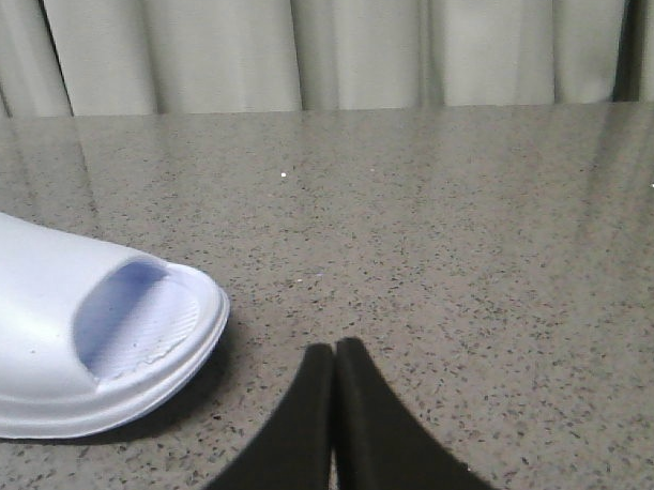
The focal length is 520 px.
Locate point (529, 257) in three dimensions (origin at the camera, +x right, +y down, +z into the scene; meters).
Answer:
(0.115, 0.007, 0.296)

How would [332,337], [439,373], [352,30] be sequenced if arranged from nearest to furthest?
[439,373] → [332,337] → [352,30]

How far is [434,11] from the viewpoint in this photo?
0.56 m

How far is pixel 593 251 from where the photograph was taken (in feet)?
0.98

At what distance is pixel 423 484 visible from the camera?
6.4 cm

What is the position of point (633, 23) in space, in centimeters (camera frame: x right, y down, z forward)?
(33.0, -24.0, 56.1)

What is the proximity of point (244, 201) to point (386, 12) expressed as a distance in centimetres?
30.2

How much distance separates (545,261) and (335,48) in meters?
0.38

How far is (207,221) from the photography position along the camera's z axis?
353 millimetres

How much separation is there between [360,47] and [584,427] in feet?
1.56

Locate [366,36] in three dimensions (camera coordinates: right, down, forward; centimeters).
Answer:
(4.3, -22.4, 56.4)

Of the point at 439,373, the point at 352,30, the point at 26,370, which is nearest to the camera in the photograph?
the point at 26,370

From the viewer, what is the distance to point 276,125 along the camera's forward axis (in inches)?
21.63

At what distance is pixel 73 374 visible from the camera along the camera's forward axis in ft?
0.59

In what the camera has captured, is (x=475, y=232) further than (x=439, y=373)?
Yes

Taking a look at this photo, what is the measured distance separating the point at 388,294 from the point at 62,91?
0.50 meters

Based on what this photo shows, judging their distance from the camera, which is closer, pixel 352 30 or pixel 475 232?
pixel 475 232

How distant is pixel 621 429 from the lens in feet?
0.62

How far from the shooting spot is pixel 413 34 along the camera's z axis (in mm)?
565

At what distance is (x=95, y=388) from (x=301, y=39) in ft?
1.58

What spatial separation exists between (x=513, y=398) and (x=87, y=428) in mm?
156

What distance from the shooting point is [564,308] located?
0.827 feet
